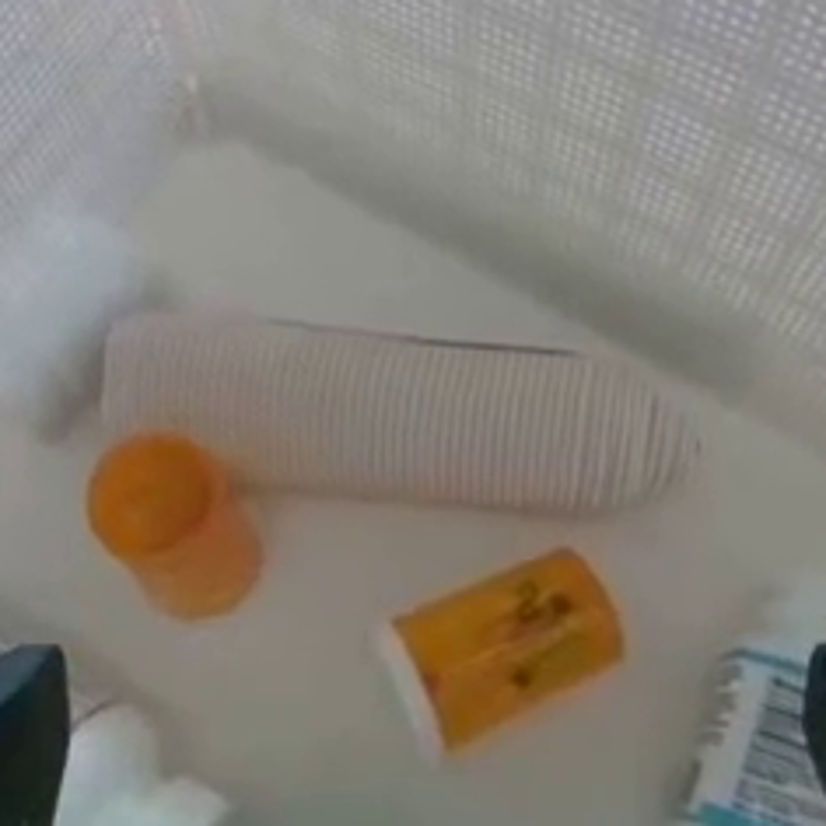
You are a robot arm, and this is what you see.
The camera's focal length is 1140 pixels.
If a tool must reach the beige rolled bandage at column 397, row 414 from the side facing the orange-capped vial at column 166, row 519, is that left or right, from the camera's view?
A) right
B) left
B
Exchanging the orange-capped vial at column 166, row 519 with the orange vial at column 512, row 649, does the orange vial at column 512, row 649 travel toward the image's right or left side?
A) right
B) left
B
If the photo is cropped starting at the lower edge, would the orange vial at column 512, row 649 be removed before the orange-capped vial at column 166, row 519?
A) yes
B) no
A
